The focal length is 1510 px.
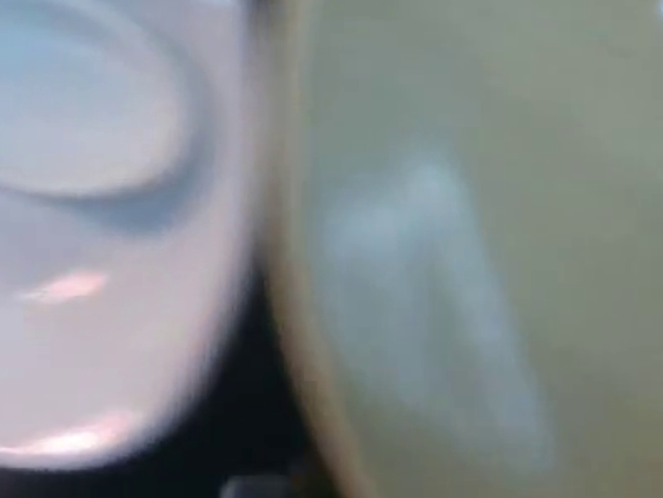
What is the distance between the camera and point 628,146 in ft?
0.889

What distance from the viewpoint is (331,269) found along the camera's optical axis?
243mm

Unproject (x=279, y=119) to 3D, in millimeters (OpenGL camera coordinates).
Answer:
(-8, 20, -233)

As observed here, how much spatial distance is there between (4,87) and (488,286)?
103mm

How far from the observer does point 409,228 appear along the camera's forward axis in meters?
0.255

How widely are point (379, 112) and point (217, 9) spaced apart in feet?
0.153

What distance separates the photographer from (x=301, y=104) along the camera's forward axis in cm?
23.1

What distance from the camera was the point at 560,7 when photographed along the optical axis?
256 mm

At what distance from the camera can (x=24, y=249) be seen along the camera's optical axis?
30.1cm

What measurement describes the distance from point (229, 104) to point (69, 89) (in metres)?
0.033

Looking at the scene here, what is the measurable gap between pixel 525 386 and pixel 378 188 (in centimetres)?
4.5

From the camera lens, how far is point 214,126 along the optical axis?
0.277 m

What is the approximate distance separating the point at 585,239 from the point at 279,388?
7.1 cm

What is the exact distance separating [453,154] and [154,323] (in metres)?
0.068

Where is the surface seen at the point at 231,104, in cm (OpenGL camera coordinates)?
(-1.8, 2.7, -27.7)

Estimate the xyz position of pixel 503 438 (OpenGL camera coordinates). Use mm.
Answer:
(28, -32, -260)

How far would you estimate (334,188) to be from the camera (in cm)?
24.2

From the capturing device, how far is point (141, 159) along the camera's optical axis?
0.282 metres
